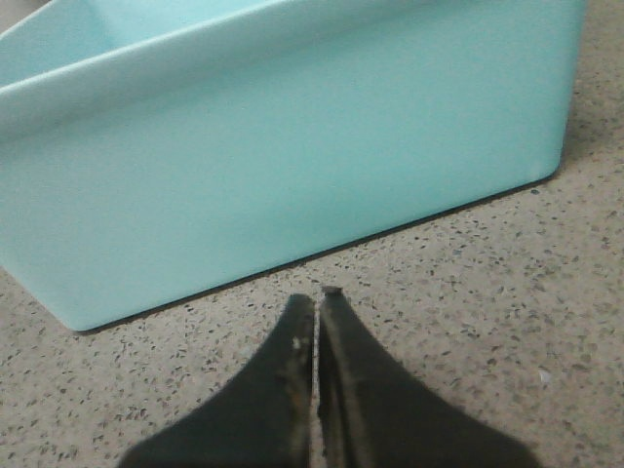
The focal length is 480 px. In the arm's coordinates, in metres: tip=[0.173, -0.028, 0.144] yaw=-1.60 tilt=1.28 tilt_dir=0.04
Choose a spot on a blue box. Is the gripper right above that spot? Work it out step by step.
Blue box: pixel (292, 155)
Going straight down, the gripper lands at: (338, 440)
Offset right in the image ≈ -0.004 m
Offset up in the image ≈ 0.076 m
Image right, in the arm's axes = (cos(yaw), sin(yaw)) = (cos(-1.60), sin(-1.60)) = (-0.029, -1.000)
Image up, in the arm's axes = (-sin(yaw), cos(yaw)) = (1.000, -0.029)
Move = offset right · image right + offset up · image up = -0.004 · (-0.029, -1.000) + 0.076 · (1.000, -0.029) = (0.076, 0.002) m
Target = tip + move = (0.173, -0.028) + (0.076, 0.002) = (0.249, -0.026) m
Length of the move = √(0.076² + 0.002²) = 0.076 m
Lined up (within 0.02 m)? 0.076 ≥ 0.02, so no
